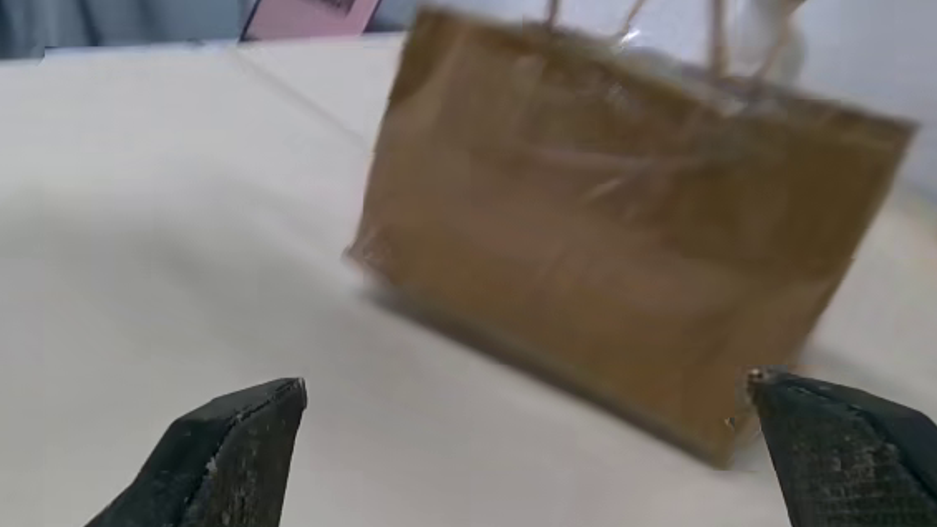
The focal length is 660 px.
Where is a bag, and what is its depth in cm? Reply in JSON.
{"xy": [644, 222], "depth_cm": 26.5}
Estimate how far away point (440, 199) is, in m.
0.30
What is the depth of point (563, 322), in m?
0.29
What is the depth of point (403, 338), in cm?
31.8
